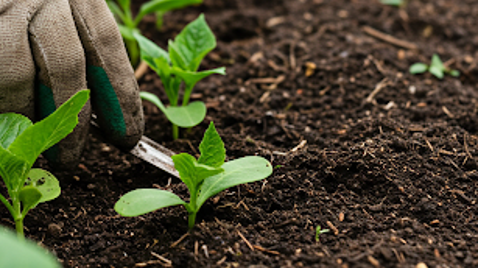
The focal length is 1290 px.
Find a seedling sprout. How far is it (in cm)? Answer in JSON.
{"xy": [196, 179], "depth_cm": 60.2}
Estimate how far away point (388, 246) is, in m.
0.593
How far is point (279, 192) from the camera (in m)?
0.643
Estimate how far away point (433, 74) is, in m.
0.748
